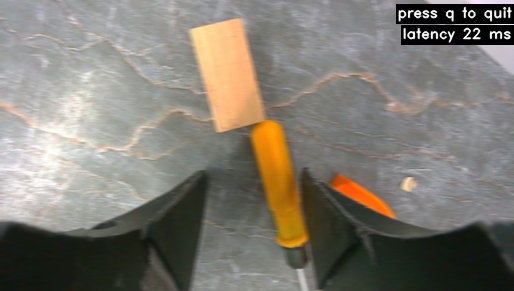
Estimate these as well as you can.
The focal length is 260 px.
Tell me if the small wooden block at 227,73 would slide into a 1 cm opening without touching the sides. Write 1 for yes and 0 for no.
0
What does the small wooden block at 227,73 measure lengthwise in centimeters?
5.0 cm
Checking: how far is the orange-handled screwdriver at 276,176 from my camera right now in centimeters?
14.4 cm
